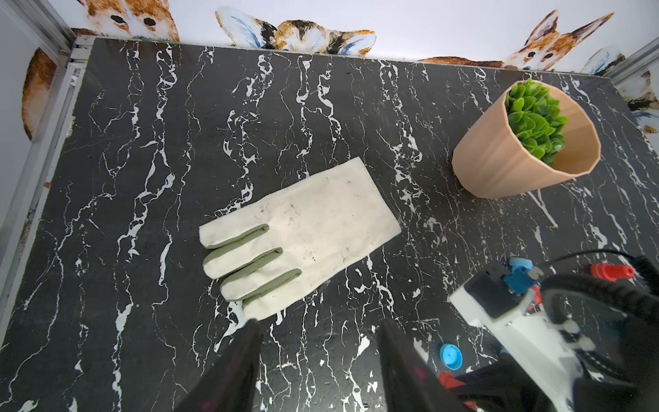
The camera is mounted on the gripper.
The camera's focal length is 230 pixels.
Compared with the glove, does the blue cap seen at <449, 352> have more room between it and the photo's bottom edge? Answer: No
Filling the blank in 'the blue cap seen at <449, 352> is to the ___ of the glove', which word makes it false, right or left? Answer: Left
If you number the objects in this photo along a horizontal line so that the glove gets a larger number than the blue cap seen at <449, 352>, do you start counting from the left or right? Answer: Right
